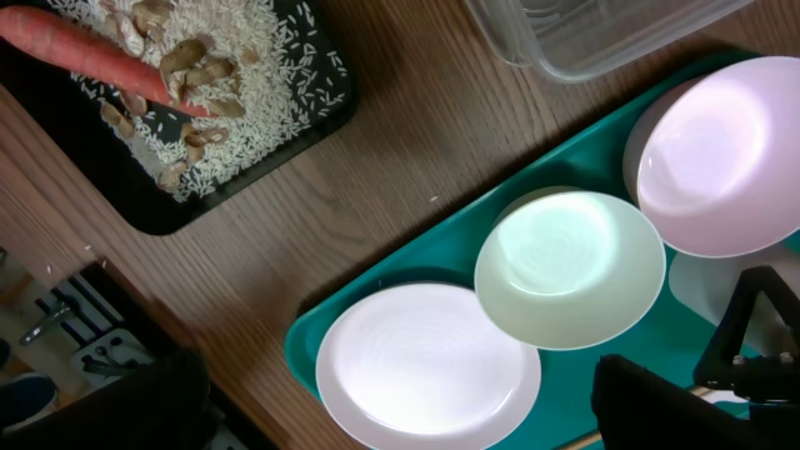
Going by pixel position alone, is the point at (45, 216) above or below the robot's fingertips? above
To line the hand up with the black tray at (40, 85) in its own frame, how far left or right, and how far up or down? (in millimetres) 244 mm left, 38 mm up
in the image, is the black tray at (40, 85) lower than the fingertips no
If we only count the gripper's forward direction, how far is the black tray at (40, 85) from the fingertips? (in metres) ~0.215 m
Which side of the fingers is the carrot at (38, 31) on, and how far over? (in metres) 0.222 m left
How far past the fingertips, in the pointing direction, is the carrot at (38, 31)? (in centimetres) ~20.2 cm
